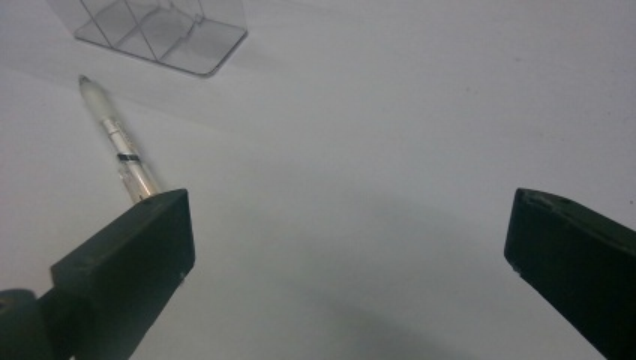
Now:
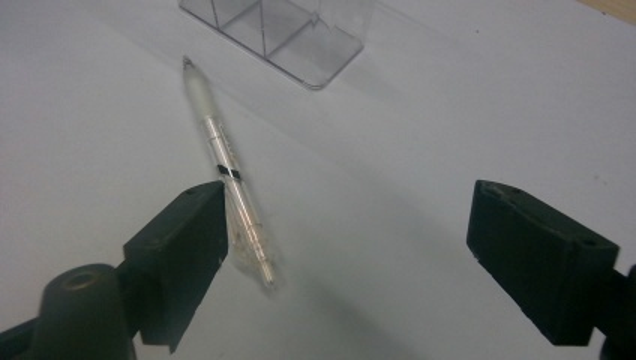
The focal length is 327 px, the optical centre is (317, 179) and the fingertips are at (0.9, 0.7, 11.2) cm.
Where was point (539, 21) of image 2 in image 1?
out of view
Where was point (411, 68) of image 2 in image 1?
[293, 40]
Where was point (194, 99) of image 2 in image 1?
[92, 106]
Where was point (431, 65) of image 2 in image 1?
[310, 34]
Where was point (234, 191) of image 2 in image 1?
[135, 173]
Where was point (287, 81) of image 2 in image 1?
[180, 76]
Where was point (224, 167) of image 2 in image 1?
[123, 154]
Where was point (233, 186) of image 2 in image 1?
[132, 169]
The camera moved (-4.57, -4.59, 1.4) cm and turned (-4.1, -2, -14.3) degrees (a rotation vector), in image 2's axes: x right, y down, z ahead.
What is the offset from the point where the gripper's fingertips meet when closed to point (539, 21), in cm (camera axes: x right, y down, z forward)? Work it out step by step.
Match in image 1: out of view, so can't triangulate
Estimated depth ≈ 25.4 cm
Right of the camera ≈ 17.4 cm
Down from the camera ≈ -12.4 cm
From the fingertips = (right, down, depth) - fingertips = (17.4, -12.4, 25.4) - (0.9, 0.7, 11.2) = (16.5, -13.1, 14.2) cm
Would closing now pinch that exact spot? no
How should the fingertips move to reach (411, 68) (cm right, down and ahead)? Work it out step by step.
Match in image 1: (293, 40)
Lens distortion: small
Corrected for the turn = (293, 40) rotated by (4.1, 2, 14.3) degrees = (343, 11)
Shift in x = 343 - 411 = -68 px
Pixels from centre = 343 - 317 = 26 px
Depth = (focal length · move right - pixels from centre · move ahead) / shift = (327 · (-4.57) - 26 · 1.4) / (-68) = (-1494.39 - 36.4) / (-68) = -1530.79 / (-68) = 22.5 cm
Right of the camera = (x - centre x) · depth / focal length = (411 - 317) · 22.5 / 327 = 6.5 cm
Down from the camera = (y - centre y) · depth / focal length = (68 - 179) · 22.5 / 327 = -7.6 cm
From the fingertips = (right, down, depth) - fingertips = (6.5, -7.6, 22.5) - (0.9, 0.7, 11.2) = (5.6, -8.3, 11.3) cm
Would closing now pinch that exact spot? no
